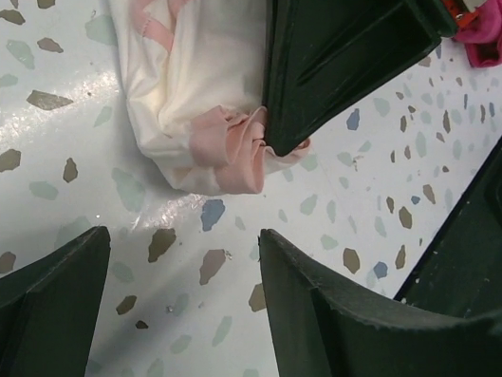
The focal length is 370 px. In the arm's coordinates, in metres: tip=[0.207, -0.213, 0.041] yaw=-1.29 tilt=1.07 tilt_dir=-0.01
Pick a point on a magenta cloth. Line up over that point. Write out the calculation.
Magenta cloth: at (481, 38)
Where the gripper would land: (154, 237)
Error right in the image ~ 0.296 m
Error up in the image ~ 0.175 m
Image right, in the arm's axes = (cos(yaw), sin(yaw)) = (cos(-1.29), sin(-1.29)) = (0.277, -0.961)
Image up, in the arm's axes = (-sin(yaw), cos(yaw)) = (0.961, 0.277)
Move = error right * image right + error up * image up = 0.296 * (0.277, -0.961) + 0.175 * (0.961, 0.277) = (0.250, -0.236) m
New position = tip + move = (0.207, -0.213) + (0.250, -0.236) = (0.457, -0.449) m
Length of the move = sqrt(0.250**2 + (-0.236)**2) = 0.344 m
Lined up before the move (within 0.02 m)? 0.344 >= 0.02, so no
